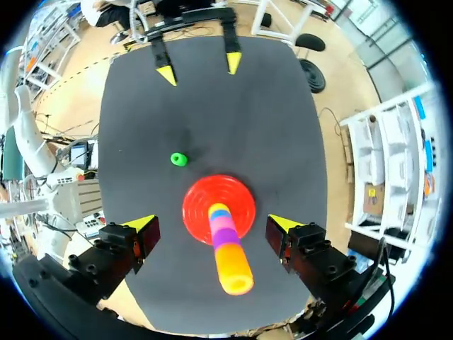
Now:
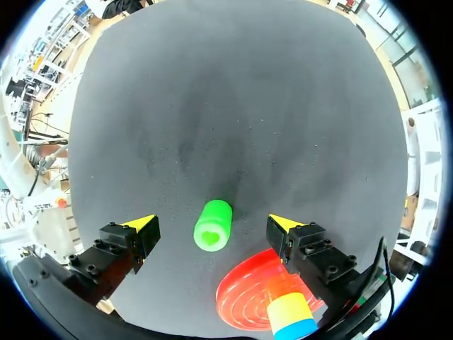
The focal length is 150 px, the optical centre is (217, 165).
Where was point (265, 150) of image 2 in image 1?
[200, 136]
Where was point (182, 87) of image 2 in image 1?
[169, 111]
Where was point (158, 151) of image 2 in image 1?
[159, 137]
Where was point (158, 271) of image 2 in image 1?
[154, 196]
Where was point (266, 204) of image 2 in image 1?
[201, 156]
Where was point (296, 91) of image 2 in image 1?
[216, 111]
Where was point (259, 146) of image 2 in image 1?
[198, 134]
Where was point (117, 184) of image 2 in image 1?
[138, 153]
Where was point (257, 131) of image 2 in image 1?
[197, 129]
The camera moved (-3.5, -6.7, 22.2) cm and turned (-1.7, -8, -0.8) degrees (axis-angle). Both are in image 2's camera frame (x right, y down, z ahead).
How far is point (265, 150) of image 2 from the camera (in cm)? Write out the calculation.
Match in image 1: (200, 136)
Lens distortion: small
Without the rotation = (200, 136) rotated by (1.7, 8, 0.8) degrees = (221, 131)
Disparity in x = 221 - 265 = -44 px
Pixels from centre = 221 - 217 = 4 px
Depth = (focal length * move right - pixels from centre * move ahead) / disparity = (150 * (-3.5) - 4 * 22.2) / (-44) = (-525 - 88.8) / (-44) = -613.8 / (-44) = 13.9 cm
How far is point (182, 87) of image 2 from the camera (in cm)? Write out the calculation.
Match in image 1: (169, 111)
Lens distortion: too large to triangulate
Depth by eye ~ 14.1 cm
